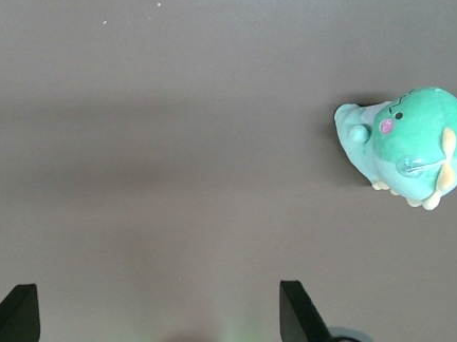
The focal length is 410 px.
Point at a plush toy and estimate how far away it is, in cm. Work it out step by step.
Pixel: (413, 145)
Endpoints: (399, 98), (423, 207)
Apparent span = sqrt((423 - 399)**2 + (207 - 98)**2) = 112 px
Physical span ~ 12.4 cm
Distance from the camera = focal length * physical span / apparent span = 410 * 12.4 / 112 = 45.4 cm
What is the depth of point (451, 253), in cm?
63.2
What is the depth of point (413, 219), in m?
0.621
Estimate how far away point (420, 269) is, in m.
0.642
